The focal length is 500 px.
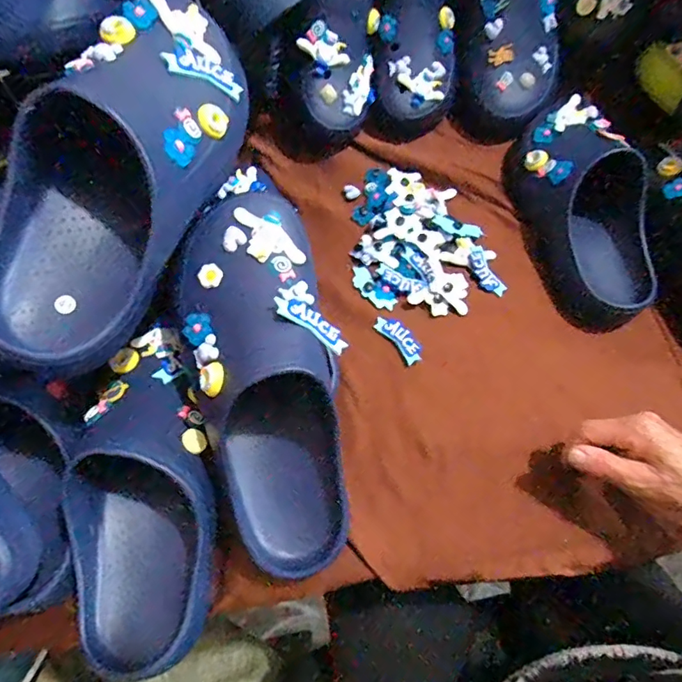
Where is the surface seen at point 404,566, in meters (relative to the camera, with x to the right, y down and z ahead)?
(0.055, 0.196, 0.430)

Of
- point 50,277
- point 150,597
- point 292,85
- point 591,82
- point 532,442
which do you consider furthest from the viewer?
point 591,82

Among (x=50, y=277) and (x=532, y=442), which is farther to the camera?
(x=532, y=442)

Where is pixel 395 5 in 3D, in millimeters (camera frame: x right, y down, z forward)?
(61, -376, 566)

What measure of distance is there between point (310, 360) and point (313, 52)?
15.00 inches

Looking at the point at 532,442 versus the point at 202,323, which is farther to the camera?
the point at 532,442

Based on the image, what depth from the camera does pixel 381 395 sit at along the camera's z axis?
19.36 inches

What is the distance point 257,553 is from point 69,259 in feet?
0.868

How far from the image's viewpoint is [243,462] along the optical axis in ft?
1.331

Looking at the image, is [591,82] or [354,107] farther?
[591,82]

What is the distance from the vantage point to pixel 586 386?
495 millimetres

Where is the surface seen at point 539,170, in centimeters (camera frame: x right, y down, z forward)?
(21.9, -18.7, 55.3)

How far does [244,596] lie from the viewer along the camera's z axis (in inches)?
16.72

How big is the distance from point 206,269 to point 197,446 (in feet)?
0.461

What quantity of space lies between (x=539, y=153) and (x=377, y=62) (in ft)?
0.704

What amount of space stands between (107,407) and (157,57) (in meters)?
0.271

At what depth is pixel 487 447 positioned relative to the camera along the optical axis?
0.471 meters

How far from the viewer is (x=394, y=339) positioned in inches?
20.25

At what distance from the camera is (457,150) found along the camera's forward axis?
62.3 centimetres

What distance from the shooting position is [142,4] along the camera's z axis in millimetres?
379

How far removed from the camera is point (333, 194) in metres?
0.601

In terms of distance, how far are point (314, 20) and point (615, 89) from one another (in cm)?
40.7

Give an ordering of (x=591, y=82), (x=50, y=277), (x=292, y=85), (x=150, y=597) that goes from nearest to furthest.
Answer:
(x=50, y=277), (x=150, y=597), (x=292, y=85), (x=591, y=82)
